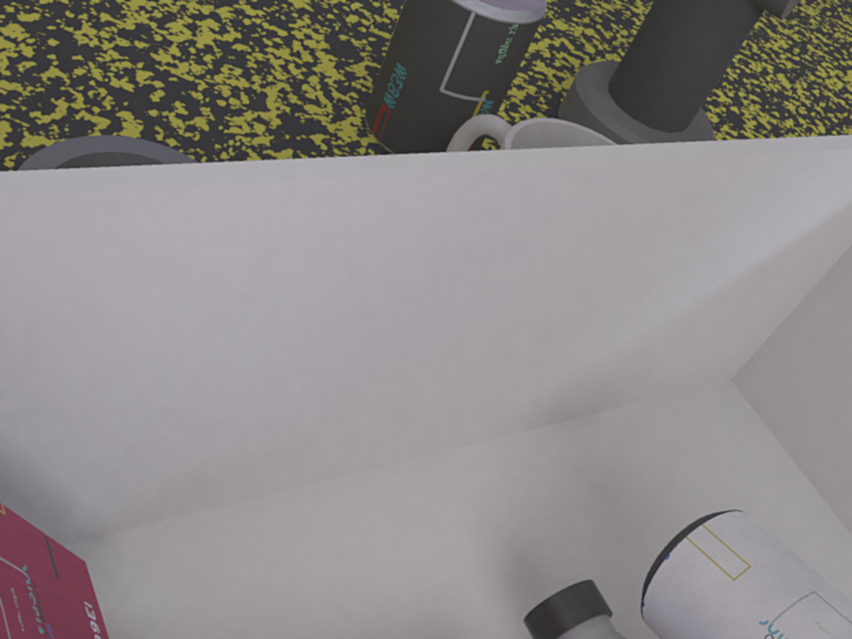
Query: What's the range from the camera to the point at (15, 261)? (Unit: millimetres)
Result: 224 millimetres
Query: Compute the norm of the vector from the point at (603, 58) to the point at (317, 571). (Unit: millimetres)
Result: 524 millimetres
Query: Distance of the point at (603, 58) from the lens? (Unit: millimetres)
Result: 751 millimetres
